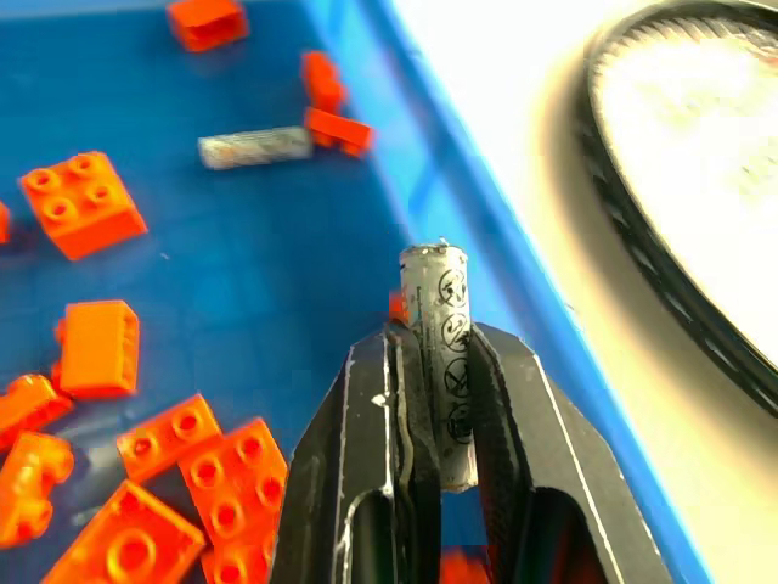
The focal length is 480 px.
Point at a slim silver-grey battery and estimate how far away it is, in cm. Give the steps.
Location: (433, 270)
Edges: (432, 244), (447, 489)
Size in the image = √((447 − 432)² + (489 − 244)²) = 245 px
True size ≈ 4.6 cm
Distance from the camera = focal length × true size ÷ size in the image = 480 × 4.6 ÷ 245 = 9.0 cm
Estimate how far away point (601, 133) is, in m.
0.238
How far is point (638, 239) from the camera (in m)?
0.222
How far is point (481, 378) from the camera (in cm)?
8.0
